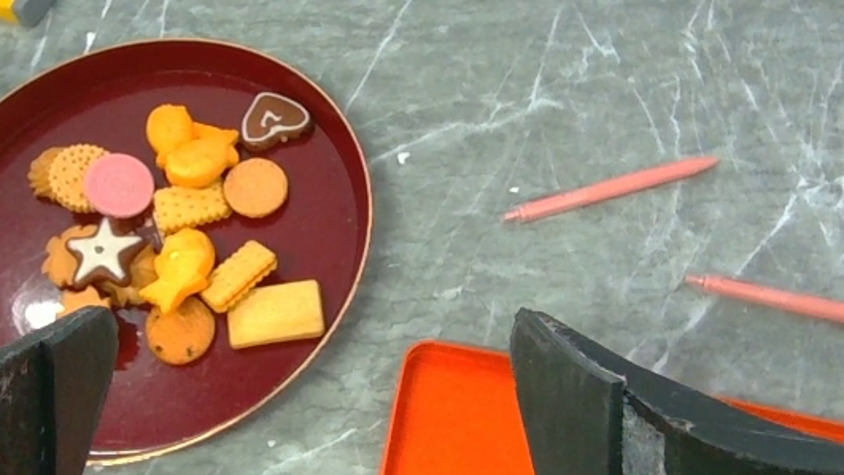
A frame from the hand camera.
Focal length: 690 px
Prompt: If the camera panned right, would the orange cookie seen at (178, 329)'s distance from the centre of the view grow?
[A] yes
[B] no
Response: A

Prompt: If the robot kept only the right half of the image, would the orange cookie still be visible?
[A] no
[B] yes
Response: A

